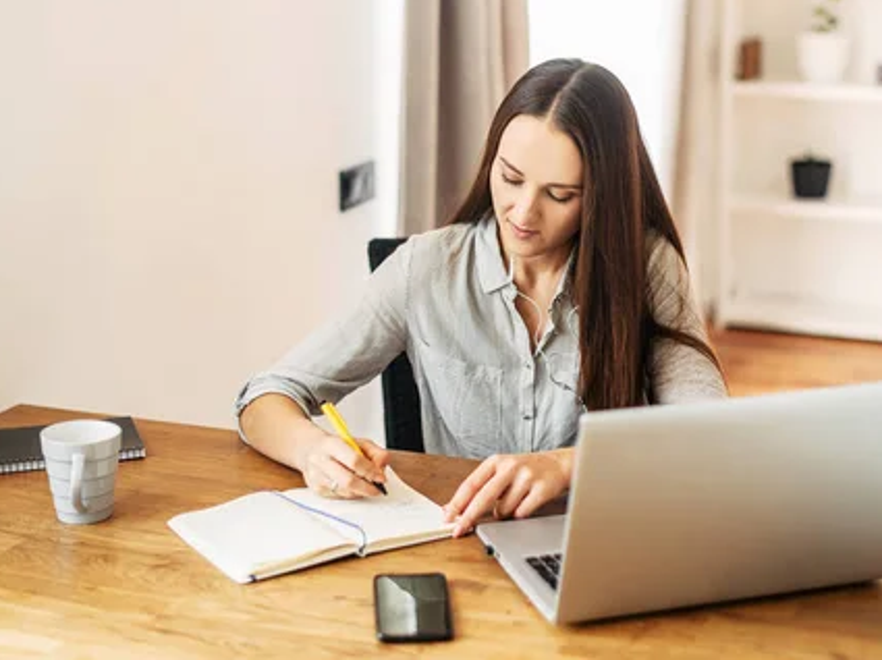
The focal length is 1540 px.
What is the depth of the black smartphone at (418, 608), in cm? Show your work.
Opposite edges: (374, 608), (451, 608)
True span across the view ≈ 7.0 cm
Apparent span = 451 − 374 = 77 px
Distance from the camera = focal length × true span ÷ apparent span = 1540 × 7.0 ÷ 77 = 140.0 cm
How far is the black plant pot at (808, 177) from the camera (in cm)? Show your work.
Opposite edges: (810, 155), (810, 200)
True span across the view ≈ 13.6 cm
Apparent span = 200 − 155 = 45 px
Distance from the camera = focal length × true span ÷ apparent span = 1540 × 13.6 ÷ 45 = 465.4 cm
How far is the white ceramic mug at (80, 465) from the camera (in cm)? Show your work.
Opposite edges: (80, 419), (80, 524)
True span across the view ≈ 10.9 cm
Apparent span = 524 − 419 = 105 px
Distance from the camera = focal length × true span ÷ apparent span = 1540 × 10.9 ÷ 105 = 159.9 cm
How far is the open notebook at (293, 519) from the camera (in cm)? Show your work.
Opposite edges: (194, 551), (427, 497)
True span across the view ≈ 24.3 cm
Apparent span = √((427 − 194)² + (551 − 497)²) = 239 px
Distance from the camera = focal length × true span ÷ apparent span = 1540 × 24.3 ÷ 239 = 156.6 cm
